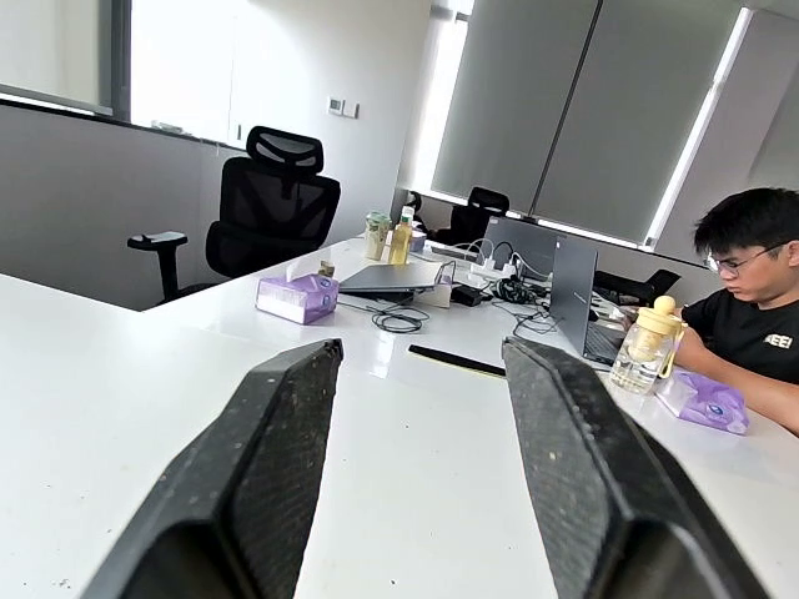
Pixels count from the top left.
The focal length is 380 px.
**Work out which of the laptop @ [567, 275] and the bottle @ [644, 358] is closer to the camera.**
the bottle

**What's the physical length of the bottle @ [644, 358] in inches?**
around 7.2 inches

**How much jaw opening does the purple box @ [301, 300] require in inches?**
around 2.9 inches

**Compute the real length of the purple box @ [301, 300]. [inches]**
around 5.4 inches

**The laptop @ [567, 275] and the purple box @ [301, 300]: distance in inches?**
around 26.6 inches

